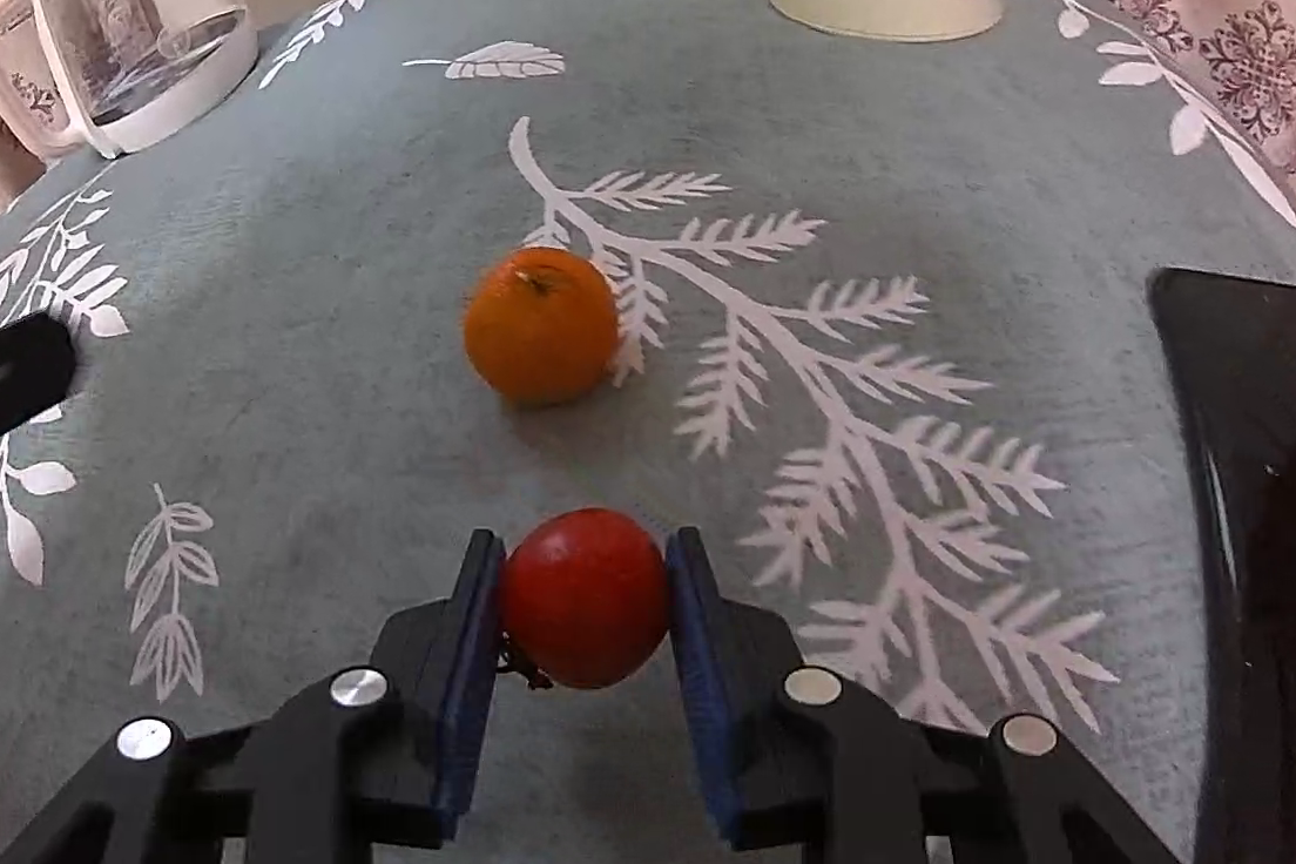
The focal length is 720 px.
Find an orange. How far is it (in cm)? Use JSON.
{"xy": [542, 315], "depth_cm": 16.9}
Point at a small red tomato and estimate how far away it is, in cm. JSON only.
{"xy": [581, 589], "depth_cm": 10.4}
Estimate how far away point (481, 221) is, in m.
0.246
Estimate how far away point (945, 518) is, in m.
0.138
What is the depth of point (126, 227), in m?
0.335
